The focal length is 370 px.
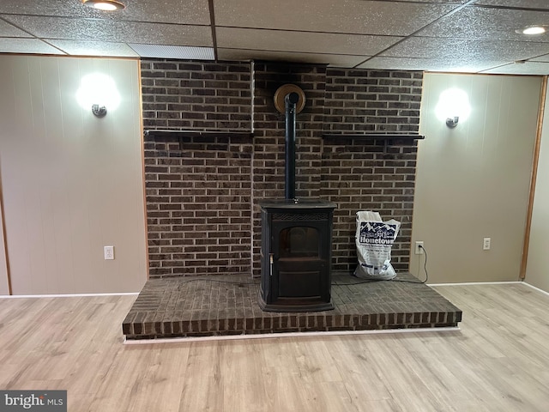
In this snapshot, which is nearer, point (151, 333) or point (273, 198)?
point (151, 333)

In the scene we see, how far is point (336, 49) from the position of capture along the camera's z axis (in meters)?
2.60

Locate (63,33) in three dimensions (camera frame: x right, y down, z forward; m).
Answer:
(-1.34, -1.10, 2.34)

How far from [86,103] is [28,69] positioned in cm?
50

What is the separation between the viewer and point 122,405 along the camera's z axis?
1931 mm

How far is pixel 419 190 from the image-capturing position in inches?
139

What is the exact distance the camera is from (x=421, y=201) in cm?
355

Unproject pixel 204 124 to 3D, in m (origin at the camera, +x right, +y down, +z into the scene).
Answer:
(-0.61, -0.70, 3.20)

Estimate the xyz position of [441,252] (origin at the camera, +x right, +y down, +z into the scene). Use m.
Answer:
(1.65, 0.46, 3.65)

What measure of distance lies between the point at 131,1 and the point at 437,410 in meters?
2.57

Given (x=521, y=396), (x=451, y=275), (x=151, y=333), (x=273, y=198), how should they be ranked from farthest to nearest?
(x=451, y=275), (x=273, y=198), (x=151, y=333), (x=521, y=396)

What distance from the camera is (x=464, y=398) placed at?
2016 millimetres

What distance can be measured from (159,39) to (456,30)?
6.09 ft

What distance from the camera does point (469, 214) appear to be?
11.9 ft

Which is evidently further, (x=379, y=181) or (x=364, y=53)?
(x=379, y=181)

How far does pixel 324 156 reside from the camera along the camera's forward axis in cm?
335

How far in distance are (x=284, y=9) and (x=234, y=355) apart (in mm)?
2066

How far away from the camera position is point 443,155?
3.50 metres

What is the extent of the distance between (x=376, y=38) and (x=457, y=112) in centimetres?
156

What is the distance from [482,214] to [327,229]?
1916 millimetres

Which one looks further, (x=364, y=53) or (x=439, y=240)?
(x=439, y=240)

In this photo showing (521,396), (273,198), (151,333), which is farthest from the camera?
(273,198)

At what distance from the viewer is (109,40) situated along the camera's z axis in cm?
252
